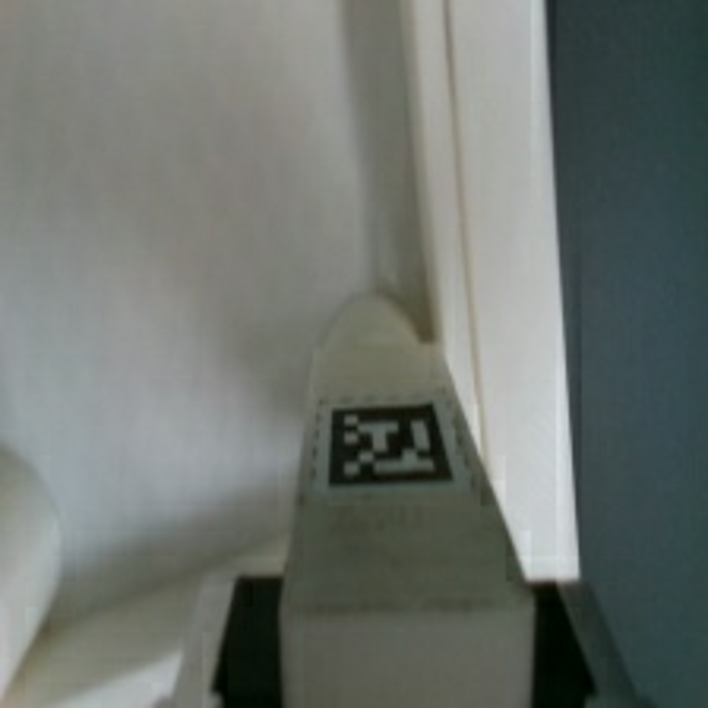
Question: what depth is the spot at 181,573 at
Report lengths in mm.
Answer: It's roughly 158mm from the lens.

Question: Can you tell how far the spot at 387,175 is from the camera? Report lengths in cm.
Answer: Around 14.2cm.

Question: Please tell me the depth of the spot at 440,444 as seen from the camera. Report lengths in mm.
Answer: The camera is 85mm from the spot at 440,444.

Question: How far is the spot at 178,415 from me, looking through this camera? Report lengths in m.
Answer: Approximately 0.150m.

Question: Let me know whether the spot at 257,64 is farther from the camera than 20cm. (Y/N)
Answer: N

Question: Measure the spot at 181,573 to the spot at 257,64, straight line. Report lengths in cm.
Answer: Just about 9.1cm.

